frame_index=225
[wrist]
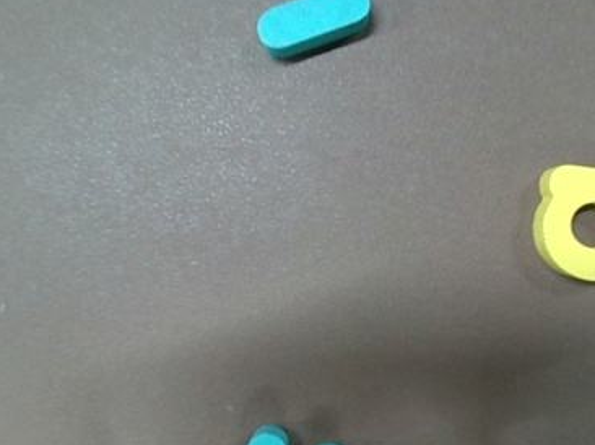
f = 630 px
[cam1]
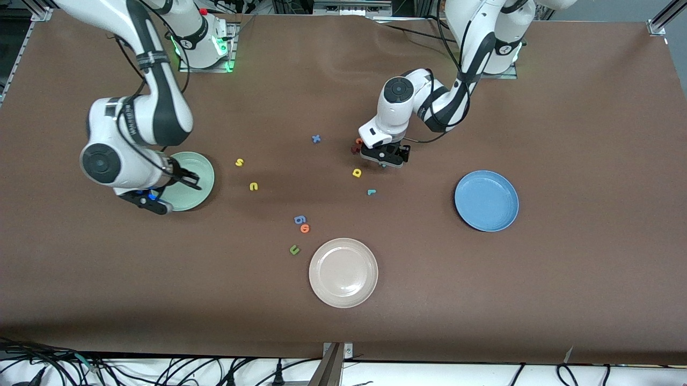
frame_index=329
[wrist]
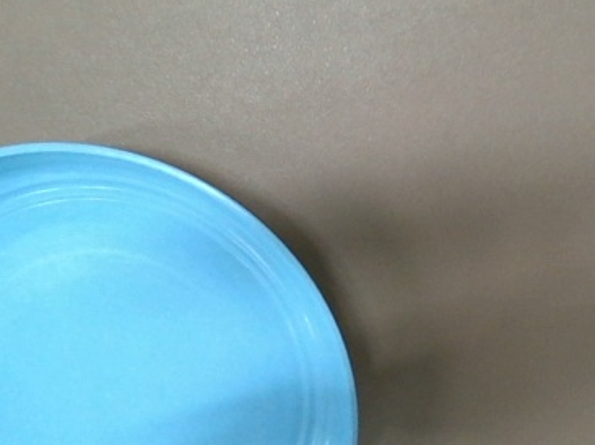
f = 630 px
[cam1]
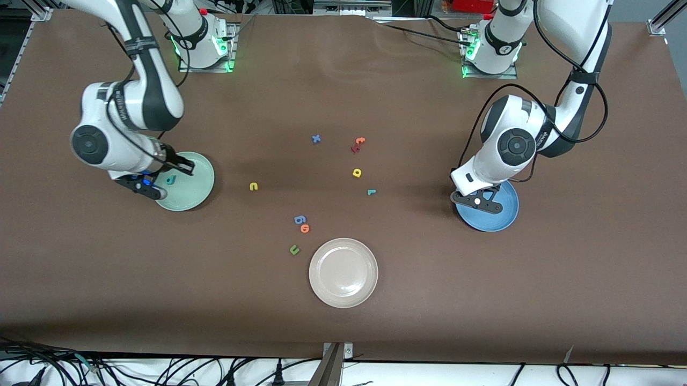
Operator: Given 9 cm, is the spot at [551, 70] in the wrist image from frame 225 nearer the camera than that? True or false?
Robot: false
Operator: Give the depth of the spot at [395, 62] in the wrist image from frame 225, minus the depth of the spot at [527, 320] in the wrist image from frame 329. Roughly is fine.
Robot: -9 cm
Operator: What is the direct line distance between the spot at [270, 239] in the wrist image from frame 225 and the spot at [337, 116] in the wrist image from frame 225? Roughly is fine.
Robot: around 3 cm
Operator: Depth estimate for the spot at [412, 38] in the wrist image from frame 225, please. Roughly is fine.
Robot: around 15 cm
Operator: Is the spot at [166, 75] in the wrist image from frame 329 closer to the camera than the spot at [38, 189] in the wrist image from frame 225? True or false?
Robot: false
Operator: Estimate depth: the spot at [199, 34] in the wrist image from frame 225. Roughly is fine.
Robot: around 15 cm
